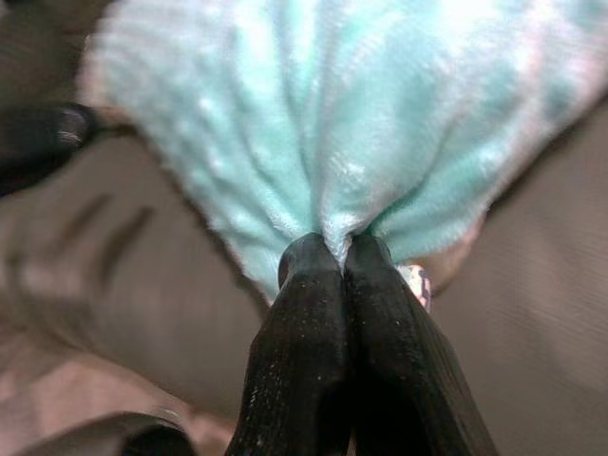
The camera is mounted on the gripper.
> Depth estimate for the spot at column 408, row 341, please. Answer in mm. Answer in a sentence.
The camera is separated from the spot at column 408, row 341 by 60 mm.
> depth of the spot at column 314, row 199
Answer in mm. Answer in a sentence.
From the viewpoint of this photo, the spot at column 314, row 199 is 92 mm away.
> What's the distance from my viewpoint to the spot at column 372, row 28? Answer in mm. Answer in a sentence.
In camera coordinates, the spot at column 372, row 28 has a depth of 79 mm.
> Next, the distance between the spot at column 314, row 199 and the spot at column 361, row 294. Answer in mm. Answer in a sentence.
The estimated distance from the spot at column 361, row 294 to the spot at column 314, row 199 is 30 mm.
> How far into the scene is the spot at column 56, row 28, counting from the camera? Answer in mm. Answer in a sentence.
The spot at column 56, row 28 appears at a camera distance of 847 mm.
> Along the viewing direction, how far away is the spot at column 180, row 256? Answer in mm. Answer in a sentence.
The camera is separated from the spot at column 180, row 256 by 215 mm.
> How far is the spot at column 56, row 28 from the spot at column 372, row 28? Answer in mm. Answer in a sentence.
The distance from the spot at column 56, row 28 to the spot at column 372, row 28 is 1031 mm.
